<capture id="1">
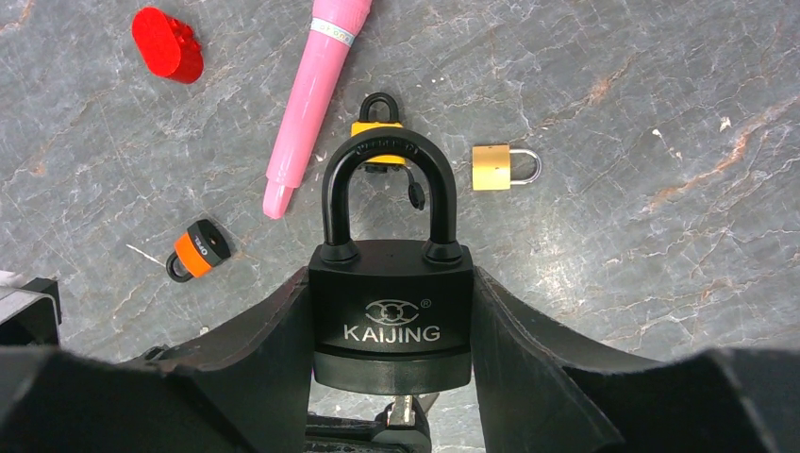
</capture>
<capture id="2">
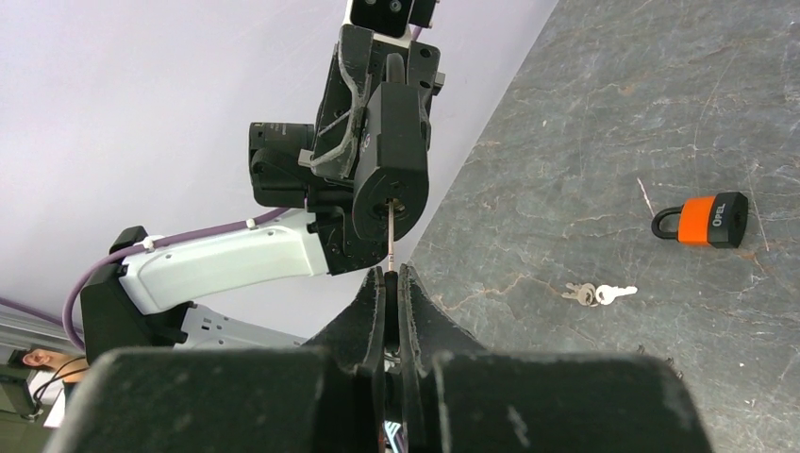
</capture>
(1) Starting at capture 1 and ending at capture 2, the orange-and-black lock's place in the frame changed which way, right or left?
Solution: right
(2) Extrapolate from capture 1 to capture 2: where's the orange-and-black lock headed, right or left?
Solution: right
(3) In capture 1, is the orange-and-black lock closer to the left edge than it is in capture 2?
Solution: yes
